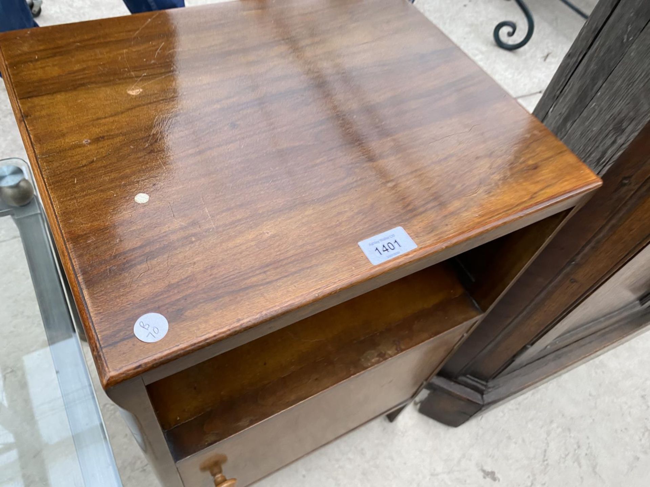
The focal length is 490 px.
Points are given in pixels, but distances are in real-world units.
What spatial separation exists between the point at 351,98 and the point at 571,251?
0.32 metres

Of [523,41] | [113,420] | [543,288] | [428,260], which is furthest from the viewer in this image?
[523,41]

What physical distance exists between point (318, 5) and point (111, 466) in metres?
0.58

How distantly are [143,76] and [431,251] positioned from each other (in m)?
0.31

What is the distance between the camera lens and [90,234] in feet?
1.17

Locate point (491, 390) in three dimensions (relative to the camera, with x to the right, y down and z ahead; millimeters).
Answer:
(303, 269, 900)

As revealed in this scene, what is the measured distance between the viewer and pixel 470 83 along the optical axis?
0.50m

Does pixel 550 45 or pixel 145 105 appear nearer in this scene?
pixel 145 105

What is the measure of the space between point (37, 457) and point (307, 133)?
1.57ft

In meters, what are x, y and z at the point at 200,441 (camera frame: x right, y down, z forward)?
(-0.12, 0.19, 0.48)

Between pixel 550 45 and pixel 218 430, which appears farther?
pixel 550 45

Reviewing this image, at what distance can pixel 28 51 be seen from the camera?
1.54 feet

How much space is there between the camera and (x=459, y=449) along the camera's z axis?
3.16ft

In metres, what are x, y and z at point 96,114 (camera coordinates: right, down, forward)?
(-0.20, -0.11, 0.43)

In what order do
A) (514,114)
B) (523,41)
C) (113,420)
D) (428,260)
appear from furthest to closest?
(523,41) → (113,420) → (514,114) → (428,260)

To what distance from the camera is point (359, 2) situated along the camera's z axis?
581mm

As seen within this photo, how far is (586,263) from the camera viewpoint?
1.95 feet

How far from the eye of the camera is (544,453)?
98 centimetres

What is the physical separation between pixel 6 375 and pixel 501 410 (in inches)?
34.7

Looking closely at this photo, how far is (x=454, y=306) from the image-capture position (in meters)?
0.58

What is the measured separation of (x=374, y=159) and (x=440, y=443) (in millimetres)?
734

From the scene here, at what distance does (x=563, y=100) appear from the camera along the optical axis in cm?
54
